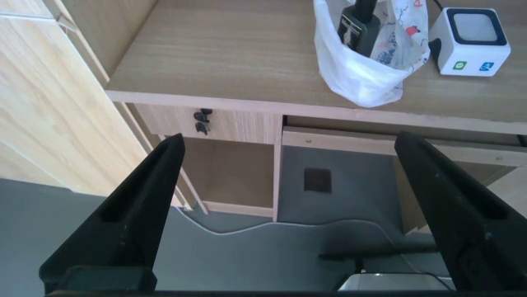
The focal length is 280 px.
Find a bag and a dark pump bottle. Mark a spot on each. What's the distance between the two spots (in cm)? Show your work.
Bag: pixel (365, 78), depth ≈ 39.9 cm
Dark pump bottle: pixel (359, 25), depth ≈ 42.7 cm
Gap across the image ≈ 9.0 cm
Depth gap = 42.7 - 39.9 = 2.8 cm
Total distance = sqrt(gap across the image^2 + depth gap^2) = sqrt(9.0^2 + 2.8^2) = 9.4 cm
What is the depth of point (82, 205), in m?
1.15
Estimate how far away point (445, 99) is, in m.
0.47
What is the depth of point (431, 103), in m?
0.47
